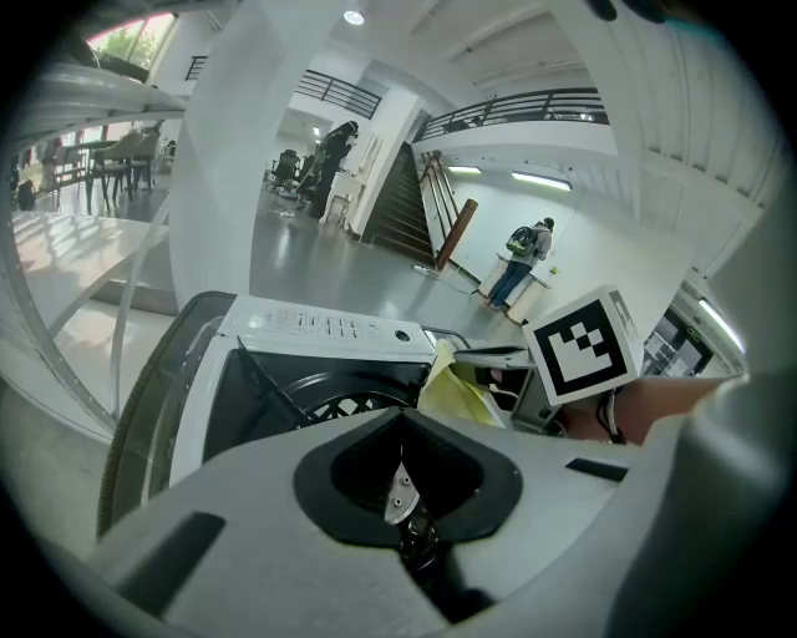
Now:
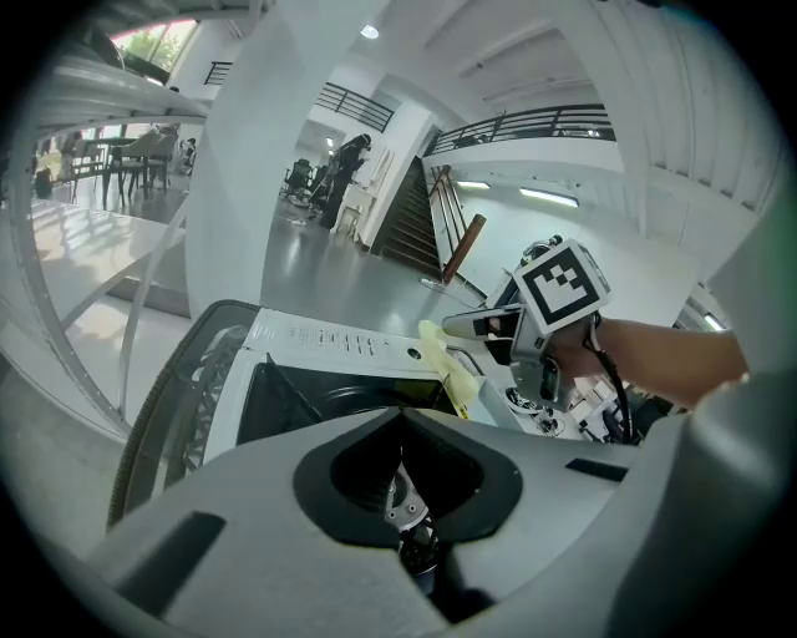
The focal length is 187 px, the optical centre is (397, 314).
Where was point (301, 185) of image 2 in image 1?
[289, 176]
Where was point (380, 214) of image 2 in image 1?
[370, 202]
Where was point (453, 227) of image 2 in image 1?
[445, 213]
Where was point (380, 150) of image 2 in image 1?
[368, 136]
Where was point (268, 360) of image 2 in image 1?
[240, 346]
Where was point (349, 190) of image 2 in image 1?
[337, 178]
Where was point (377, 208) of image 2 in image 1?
[367, 196]
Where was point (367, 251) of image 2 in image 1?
[358, 239]
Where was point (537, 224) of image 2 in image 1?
[529, 208]
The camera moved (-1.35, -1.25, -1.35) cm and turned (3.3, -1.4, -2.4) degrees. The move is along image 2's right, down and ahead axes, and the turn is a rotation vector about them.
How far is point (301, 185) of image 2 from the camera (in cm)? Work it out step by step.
Match in image 1: (289, 176)
Lens distortion: too large to triangulate
Depth: about 361.6 cm
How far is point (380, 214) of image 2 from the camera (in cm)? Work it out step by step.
Match in image 1: (370, 202)
Lens distortion: too large to triangulate
Depth: about 229.5 cm
